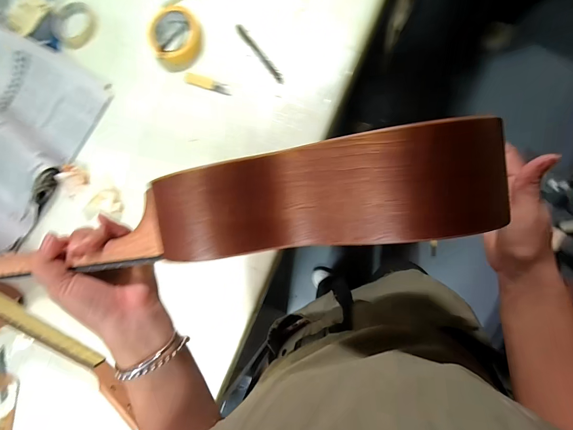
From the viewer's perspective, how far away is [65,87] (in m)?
0.614

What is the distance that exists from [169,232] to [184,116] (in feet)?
1.340

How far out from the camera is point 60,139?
23.51 inches

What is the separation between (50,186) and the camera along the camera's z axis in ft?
1.908

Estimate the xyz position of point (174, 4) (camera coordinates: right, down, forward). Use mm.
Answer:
(-216, -405, 571)

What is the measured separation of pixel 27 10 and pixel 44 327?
24.76 inches

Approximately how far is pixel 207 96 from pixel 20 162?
39.8 centimetres

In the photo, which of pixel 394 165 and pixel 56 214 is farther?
pixel 56 214

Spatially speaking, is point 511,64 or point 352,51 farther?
point 511,64

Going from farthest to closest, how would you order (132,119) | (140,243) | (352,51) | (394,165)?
(132,119), (352,51), (140,243), (394,165)

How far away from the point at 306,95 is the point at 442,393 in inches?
18.62

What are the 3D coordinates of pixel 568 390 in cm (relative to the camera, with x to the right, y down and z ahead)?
(23.3, 14.5, 24.4)

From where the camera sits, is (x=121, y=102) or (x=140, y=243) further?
(x=121, y=102)

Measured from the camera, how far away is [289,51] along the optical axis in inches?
21.25

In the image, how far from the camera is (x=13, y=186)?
1.913 ft

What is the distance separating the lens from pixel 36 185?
55.6 centimetres

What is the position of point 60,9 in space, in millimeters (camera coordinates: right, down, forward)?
(-466, -423, 610)

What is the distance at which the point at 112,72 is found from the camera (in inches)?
23.46

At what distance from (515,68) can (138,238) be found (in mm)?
1454

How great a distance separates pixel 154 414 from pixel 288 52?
0.564 m

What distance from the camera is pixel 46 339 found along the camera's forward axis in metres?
0.482

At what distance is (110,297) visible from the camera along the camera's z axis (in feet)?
0.823

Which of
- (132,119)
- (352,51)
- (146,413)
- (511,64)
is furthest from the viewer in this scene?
(511,64)
